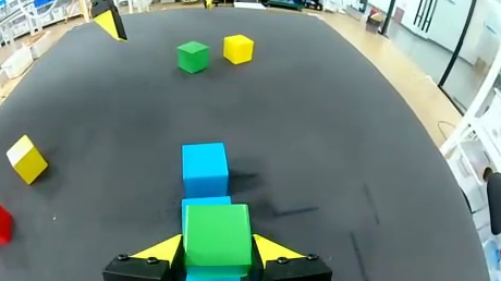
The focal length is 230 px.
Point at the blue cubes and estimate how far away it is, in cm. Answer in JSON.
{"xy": [205, 166], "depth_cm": 15.5}
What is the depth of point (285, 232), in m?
0.154
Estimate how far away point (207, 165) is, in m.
0.155
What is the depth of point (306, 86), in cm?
27.3
